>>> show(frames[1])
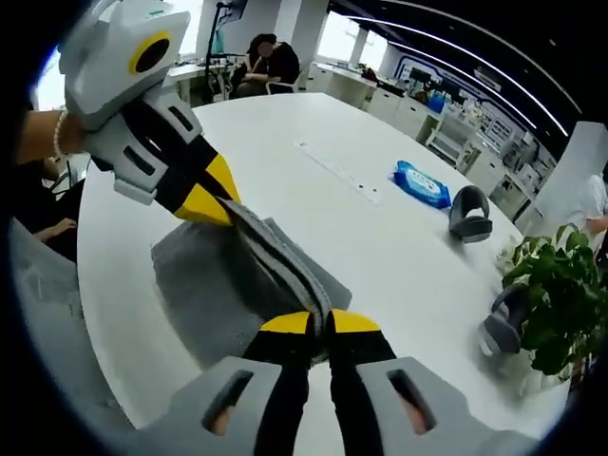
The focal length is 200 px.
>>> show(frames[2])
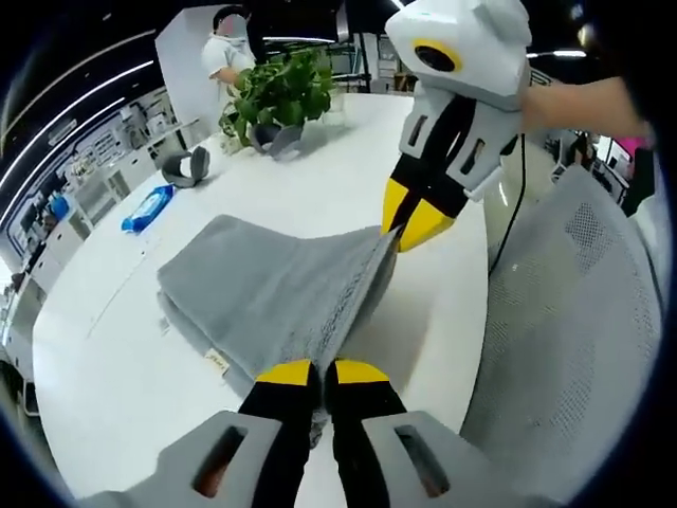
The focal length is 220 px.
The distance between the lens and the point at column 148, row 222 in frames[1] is 250 mm.
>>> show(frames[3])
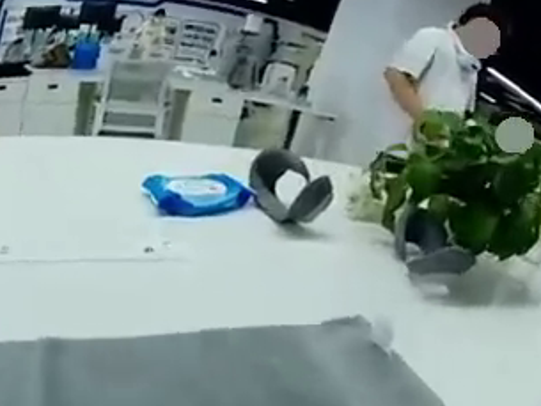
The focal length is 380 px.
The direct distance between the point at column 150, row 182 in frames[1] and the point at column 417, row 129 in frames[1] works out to 2663 mm.
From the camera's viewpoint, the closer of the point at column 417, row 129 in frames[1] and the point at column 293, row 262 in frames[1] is the point at column 293, row 262 in frames[1].
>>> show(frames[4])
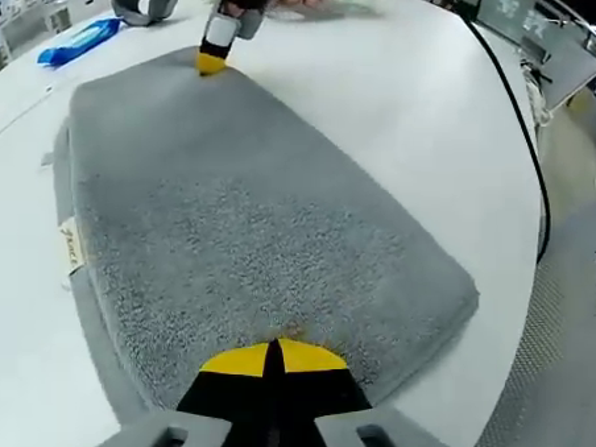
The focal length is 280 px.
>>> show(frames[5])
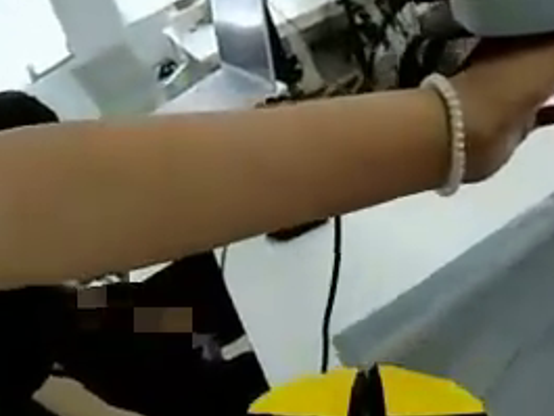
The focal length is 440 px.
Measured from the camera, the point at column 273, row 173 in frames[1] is 395 mm away.
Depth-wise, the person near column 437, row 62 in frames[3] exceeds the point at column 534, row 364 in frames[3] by 1050 mm.
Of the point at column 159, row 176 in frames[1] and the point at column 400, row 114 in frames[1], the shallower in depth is the point at column 159, row 176 in frames[1].
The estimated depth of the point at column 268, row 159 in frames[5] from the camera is 180 mm.
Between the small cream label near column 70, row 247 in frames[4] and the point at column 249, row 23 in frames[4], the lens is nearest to the small cream label near column 70, row 247 in frames[4].
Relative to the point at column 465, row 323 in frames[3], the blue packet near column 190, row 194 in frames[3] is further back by 145 mm.
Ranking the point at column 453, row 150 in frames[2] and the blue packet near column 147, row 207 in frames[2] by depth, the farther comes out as the blue packet near column 147, row 207 in frames[2].
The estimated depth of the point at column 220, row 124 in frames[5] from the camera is 185 mm.
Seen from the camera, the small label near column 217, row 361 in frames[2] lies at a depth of 209 mm.
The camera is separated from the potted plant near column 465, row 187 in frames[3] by 572 mm.
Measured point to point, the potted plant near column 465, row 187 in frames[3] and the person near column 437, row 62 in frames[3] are 1116 mm apart.
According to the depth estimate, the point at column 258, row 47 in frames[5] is 802 mm from the camera.
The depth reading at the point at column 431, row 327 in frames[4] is 114 mm.
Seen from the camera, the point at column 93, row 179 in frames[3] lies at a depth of 654 mm.
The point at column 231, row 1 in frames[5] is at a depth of 865 mm.
